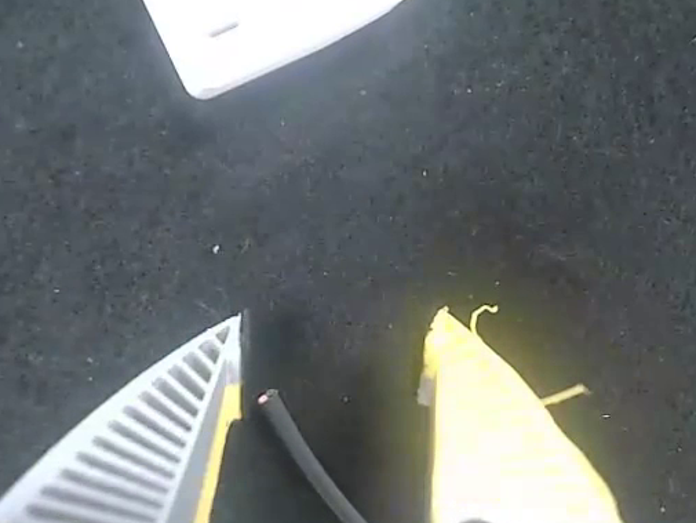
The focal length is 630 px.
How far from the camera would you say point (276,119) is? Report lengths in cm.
Point (276,119) sits about 13.9 centimeters away.
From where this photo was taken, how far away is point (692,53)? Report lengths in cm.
About 16.7 centimeters from the camera.
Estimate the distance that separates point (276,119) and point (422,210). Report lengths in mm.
Just about 41 millimeters.
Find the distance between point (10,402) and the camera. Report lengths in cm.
Estimated at 12.9 centimeters.
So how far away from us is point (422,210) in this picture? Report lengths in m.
0.151 meters or so.
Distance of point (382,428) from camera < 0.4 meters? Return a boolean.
true
